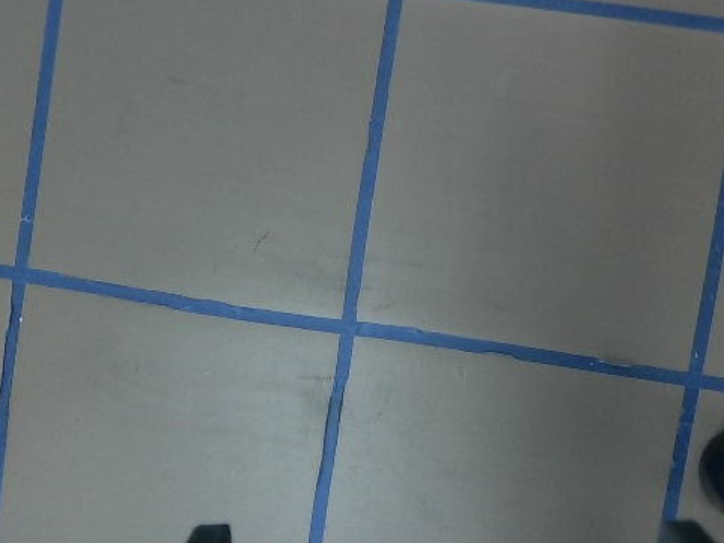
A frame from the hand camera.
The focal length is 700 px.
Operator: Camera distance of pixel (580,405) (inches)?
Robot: Roughly 18.7 in
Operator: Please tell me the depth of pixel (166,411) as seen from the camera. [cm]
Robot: Roughly 50.5 cm
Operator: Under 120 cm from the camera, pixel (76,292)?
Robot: Yes
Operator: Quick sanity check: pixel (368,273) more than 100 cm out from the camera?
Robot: No
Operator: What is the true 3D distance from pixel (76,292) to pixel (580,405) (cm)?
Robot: Roughly 36.7 cm
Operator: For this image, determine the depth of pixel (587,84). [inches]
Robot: Roughly 18.5 in
